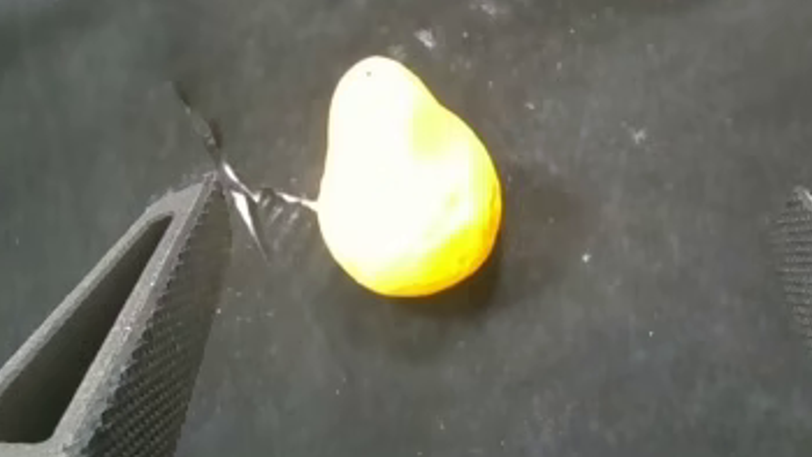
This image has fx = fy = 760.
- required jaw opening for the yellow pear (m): 0.07
